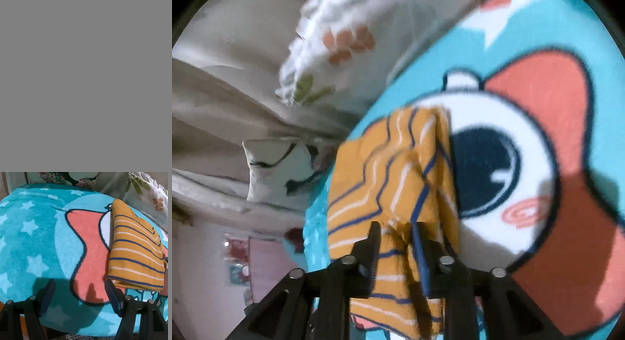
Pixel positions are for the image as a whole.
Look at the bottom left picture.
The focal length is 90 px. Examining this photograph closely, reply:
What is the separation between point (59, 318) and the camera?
14.0 cm

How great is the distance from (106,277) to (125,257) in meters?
0.054

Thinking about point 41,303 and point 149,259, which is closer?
point 41,303

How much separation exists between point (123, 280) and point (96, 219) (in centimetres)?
19.0

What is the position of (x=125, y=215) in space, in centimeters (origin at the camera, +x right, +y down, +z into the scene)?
(11.7, -11.5, 20.8)

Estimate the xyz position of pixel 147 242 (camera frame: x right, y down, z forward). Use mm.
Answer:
(168, -35, 182)

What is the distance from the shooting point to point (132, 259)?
0.531 feet

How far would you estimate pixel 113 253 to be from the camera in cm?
18.0

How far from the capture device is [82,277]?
7.10 inches

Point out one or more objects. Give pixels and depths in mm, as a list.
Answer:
- folded orange striped garment (135, 252): 165 mm
- cartoon blanket (27, 241): 185 mm

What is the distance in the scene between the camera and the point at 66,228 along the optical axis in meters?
0.217

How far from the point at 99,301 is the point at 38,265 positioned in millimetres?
153

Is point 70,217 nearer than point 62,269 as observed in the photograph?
No

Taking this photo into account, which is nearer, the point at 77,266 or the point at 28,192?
the point at 77,266

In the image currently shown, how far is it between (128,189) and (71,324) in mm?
510

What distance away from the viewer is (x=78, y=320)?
0.476 feet

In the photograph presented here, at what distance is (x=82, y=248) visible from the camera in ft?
0.670

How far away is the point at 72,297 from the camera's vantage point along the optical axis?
162 mm
